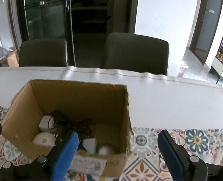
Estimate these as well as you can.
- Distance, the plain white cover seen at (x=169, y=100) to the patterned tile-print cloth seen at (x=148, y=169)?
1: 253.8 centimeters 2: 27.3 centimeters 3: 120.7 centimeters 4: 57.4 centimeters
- 2
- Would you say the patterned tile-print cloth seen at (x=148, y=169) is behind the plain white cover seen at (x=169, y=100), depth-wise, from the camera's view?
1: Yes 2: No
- 2
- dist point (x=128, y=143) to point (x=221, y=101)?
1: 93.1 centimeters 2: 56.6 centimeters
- 2
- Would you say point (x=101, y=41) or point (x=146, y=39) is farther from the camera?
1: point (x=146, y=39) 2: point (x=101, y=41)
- 2
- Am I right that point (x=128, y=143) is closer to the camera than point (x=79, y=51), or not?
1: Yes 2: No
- 1
